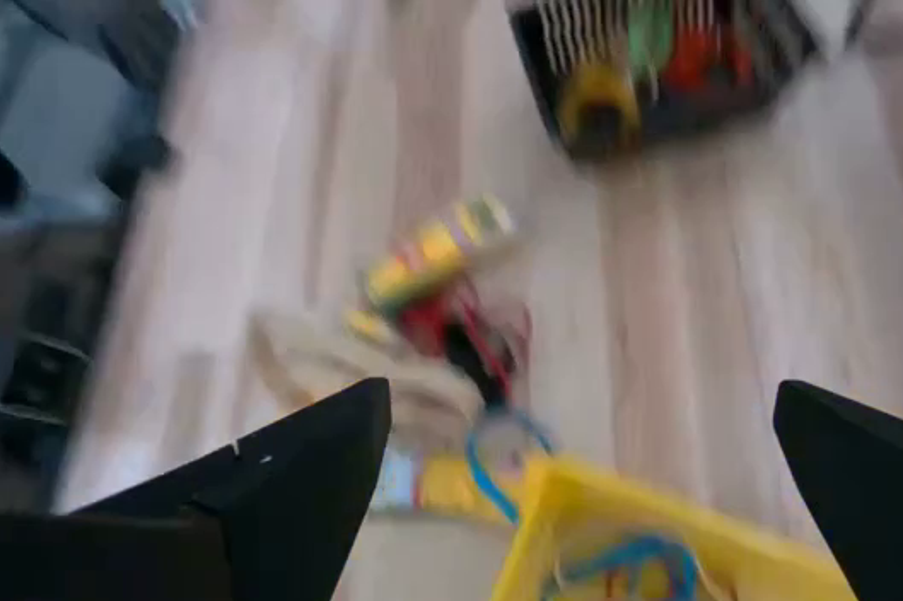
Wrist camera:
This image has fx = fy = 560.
The yellow basket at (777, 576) lies ahead of the gripper tips, along the gripper axis, by 3.2 inches.
For the TCP to aim directly at the yellow basket, the required in-plane correction is 3.6 inches to the right and 5.2 inches down.
